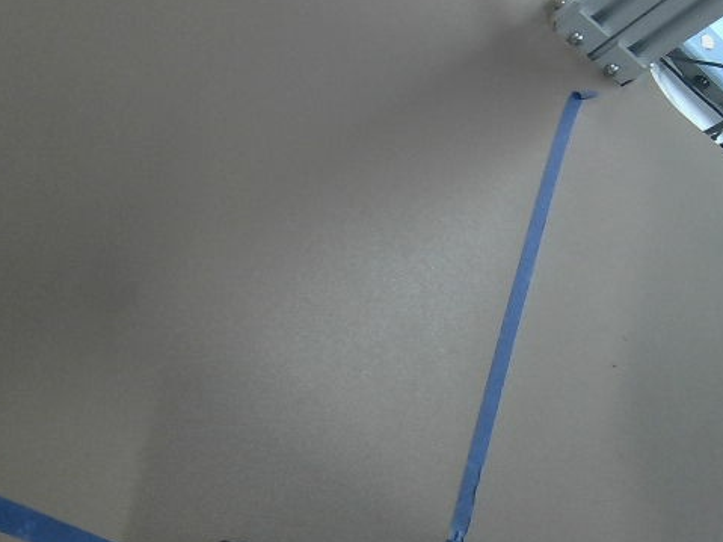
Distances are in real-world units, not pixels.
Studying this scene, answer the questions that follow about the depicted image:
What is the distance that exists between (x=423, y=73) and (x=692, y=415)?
25.7 cm

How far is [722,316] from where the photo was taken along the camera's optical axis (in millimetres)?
459

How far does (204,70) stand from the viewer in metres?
0.33

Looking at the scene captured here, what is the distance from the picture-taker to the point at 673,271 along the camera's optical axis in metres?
0.45

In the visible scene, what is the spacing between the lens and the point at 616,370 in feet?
1.30

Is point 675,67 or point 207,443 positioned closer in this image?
point 207,443

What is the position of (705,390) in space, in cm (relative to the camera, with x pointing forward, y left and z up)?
(42.9, -21.3, -7.4)

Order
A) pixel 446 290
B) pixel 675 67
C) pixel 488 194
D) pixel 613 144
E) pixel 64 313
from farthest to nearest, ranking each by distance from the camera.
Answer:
pixel 675 67 > pixel 613 144 > pixel 488 194 > pixel 446 290 > pixel 64 313

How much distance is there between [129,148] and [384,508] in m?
0.19

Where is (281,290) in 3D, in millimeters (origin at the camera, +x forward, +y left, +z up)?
(309, 35, -9)

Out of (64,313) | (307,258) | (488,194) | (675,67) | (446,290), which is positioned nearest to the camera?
(64,313)

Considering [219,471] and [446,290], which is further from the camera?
[446,290]

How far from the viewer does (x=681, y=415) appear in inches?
16.17

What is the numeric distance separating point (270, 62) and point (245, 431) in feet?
0.58

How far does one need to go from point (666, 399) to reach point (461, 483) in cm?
16.0

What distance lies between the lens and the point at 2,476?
0.777 ft

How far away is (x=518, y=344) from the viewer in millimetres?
366

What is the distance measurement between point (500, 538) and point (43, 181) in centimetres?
25.2

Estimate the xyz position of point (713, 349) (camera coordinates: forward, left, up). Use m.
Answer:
(0.444, -0.225, -0.050)

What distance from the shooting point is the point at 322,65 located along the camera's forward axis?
359 millimetres

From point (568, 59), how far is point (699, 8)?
0.08 metres

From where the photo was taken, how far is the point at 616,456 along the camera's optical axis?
376mm

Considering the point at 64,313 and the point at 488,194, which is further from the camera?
the point at 488,194
